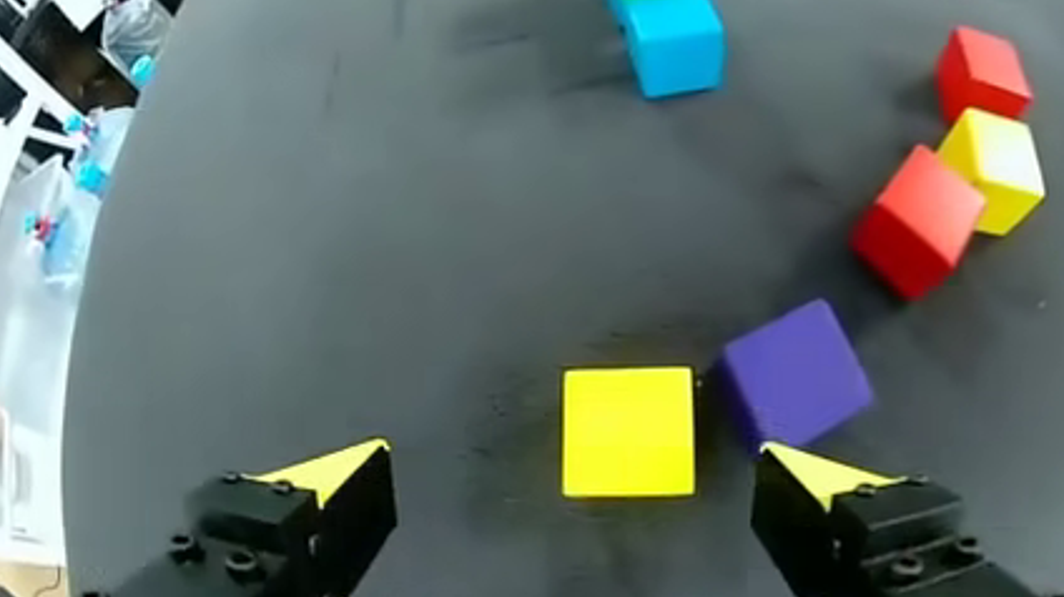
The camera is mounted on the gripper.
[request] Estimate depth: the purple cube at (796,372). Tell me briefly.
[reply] The purple cube at (796,372) has a depth from the camera of 4.5 in.
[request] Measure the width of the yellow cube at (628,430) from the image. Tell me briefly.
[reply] The span of the yellow cube at (628,430) from edge to edge is 1.2 in.
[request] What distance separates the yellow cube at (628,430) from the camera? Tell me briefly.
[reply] The estimated depth of the yellow cube at (628,430) from the camera is 4.6 in.
